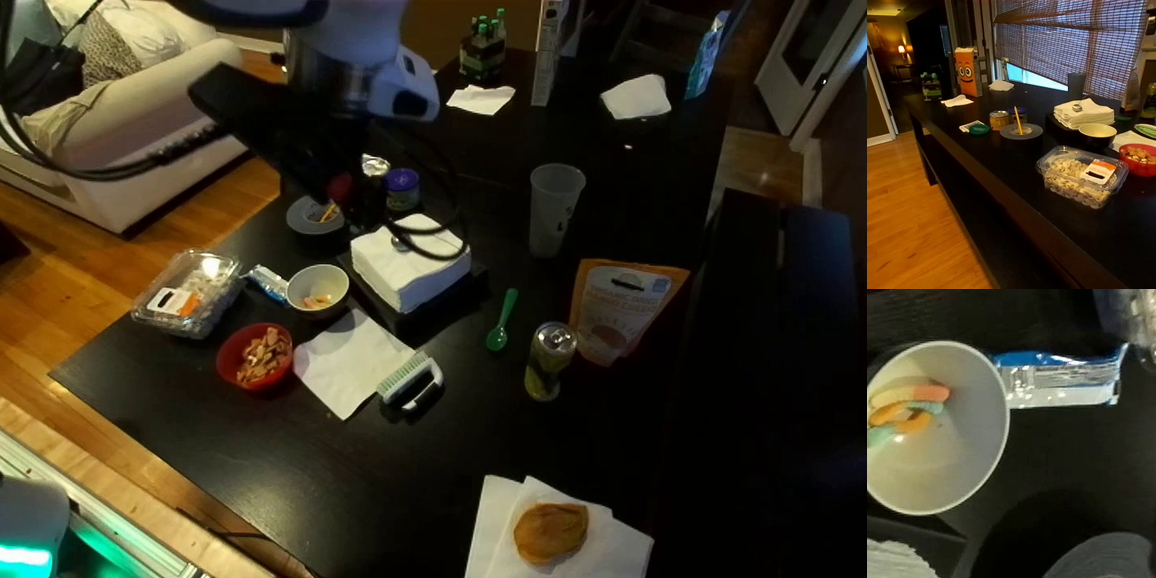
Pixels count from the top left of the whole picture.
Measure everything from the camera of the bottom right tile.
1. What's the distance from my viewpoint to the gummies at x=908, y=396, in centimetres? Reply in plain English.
The gummies at x=908, y=396 are at a depth of 47.8 cm.
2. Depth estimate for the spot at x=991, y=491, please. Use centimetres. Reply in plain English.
Relative to the camera, the spot at x=991, y=491 sits at a depth of 56.2 cm.
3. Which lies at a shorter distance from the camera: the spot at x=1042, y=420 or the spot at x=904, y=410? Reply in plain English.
Between the spot at x=1042, y=420 and the spot at x=904, y=410, the one more in the foreground is the spot at x=904, y=410.
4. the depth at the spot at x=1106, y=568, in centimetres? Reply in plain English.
The z-distance from the camera to the spot at x=1106, y=568 is 59.9 cm.
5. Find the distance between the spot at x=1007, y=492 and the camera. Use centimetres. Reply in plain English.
The depth of the spot at x=1007, y=492 is 57.1 cm.
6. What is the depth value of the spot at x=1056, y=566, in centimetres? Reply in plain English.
As far as I can tell, the spot at x=1056, y=566 is 56.8 cm from the camera.
